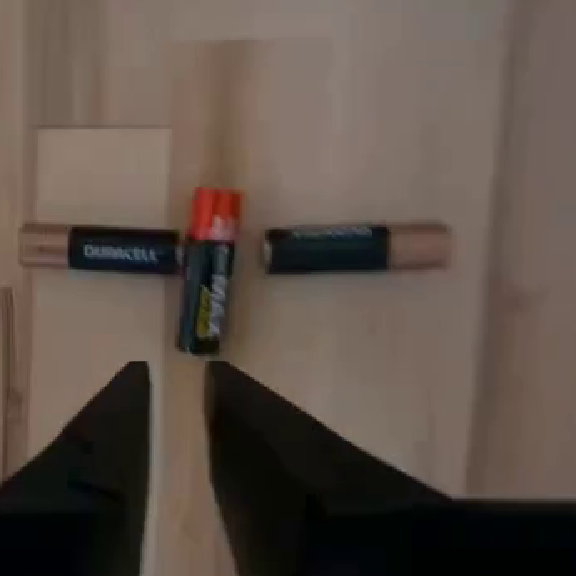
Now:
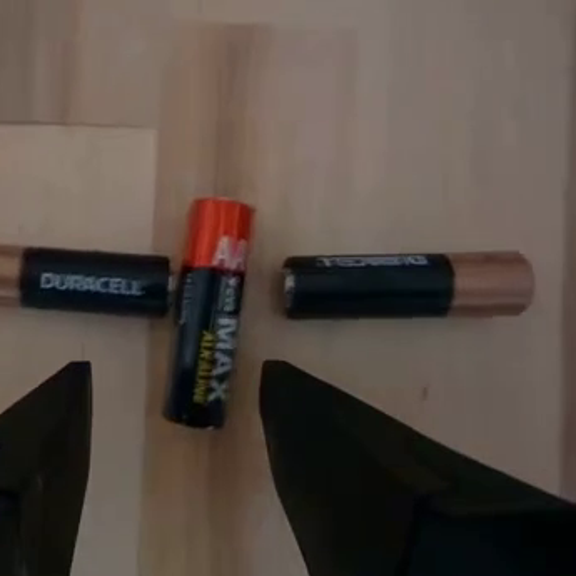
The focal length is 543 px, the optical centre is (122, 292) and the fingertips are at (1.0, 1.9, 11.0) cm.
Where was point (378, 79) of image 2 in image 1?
[345, 81]
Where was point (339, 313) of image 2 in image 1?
[306, 270]
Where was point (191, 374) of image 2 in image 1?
[194, 318]
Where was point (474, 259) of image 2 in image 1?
[406, 230]
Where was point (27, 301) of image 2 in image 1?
[74, 265]
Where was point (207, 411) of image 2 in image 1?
[207, 343]
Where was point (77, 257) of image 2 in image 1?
[109, 233]
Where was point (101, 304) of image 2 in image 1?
[128, 267]
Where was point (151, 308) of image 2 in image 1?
[164, 270]
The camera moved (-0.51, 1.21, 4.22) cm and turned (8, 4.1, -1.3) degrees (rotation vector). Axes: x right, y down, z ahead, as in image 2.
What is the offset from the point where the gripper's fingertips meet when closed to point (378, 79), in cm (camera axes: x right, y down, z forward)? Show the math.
Match in image 1: (345, 81)
Lens distortion: small
With the camera's turn undone = (345, 81) rotated by (-8, -4.1, 1.3) degrees = (296, 173)
Shift in y = 173 − 79 = 94 px
Pixels from centre = 173 − 292 = -119 px
Depth = (focal length × move down − pixels from centre × move ahead) ÷ shift = (543 × 1.21 − (-119) × 4.22) ÷ 94 = (657.03 − (-502.18)) ÷ 94 = 1159.21 ÷ 94 = 12.3 cm
Right of the camera = (x − centre x) × depth ÷ focal length = (378 − 122) × 12.3 ÷ 543 = 5.8 cm
Down from the camera = (y − centre y) × depth ÷ focal length = (79 − 292) × 12.3 ÷ 543 = -4.8 cm
From the fingertips = (right, down, depth) − fingertips = (5.8, -4.8, 12.3) − (1.0, 1.9, 11.0) = (4.8, -6.7, 1.3) cm
Between the fingers? no
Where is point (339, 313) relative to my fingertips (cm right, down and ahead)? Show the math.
Match in image 1: (306, 270)
Lens distortion: small
With the camera's turn undone = (306, 270) rotated by (-8, -4.1, 1.3) degrees = (264, 349)
Shift in x = 264 − 339 = -75 px
Pixels from centre = 264 − 122 = 142 px
Depth = (focal length × move right − pixels from centre × move ahead) ÷ shift = (543 × (-0.51) − 142 × 4.22) ÷ (-75) = (-276.93 − 599.24) ÷ (-75) = -876.17 ÷ (-75) = 11.7 cm
Right of the camera = (x − centre x) × depth ÷ focal length = (339 − 122) × 11.7 ÷ 543 = 4.7 cm
Down from the camera = (y − centre y) × depth ÷ focal length = (313 − 292) × 11.7 ÷ 543 = 0.5 cm
From the fingertips = (right, down, depth) − fingertips = (4.7, 0.5, 11.7) − (1.0, 1.9, 11.0) = (3.7, -1.4, 0.7) cm
Between the fingers? maybe
